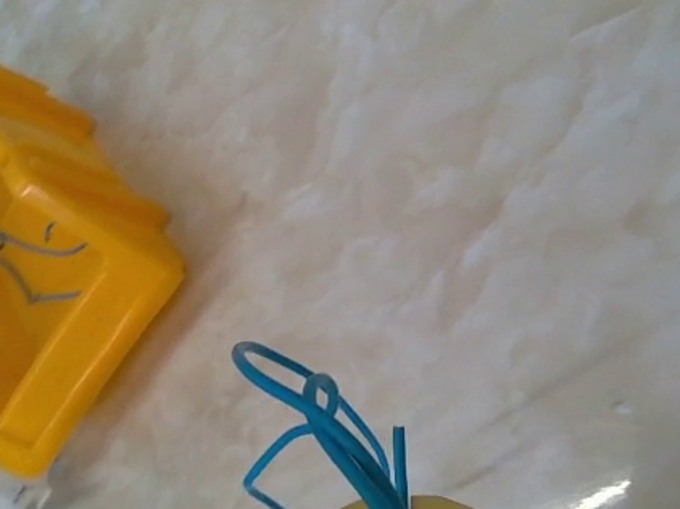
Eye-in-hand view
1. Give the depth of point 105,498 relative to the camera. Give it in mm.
301 millimetres
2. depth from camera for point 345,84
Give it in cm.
26.6 centimetres
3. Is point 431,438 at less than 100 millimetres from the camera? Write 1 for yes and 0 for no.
0
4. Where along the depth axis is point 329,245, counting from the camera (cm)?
25.4 centimetres
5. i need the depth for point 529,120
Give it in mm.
215 millimetres
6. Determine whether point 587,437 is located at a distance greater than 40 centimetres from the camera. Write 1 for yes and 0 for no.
0
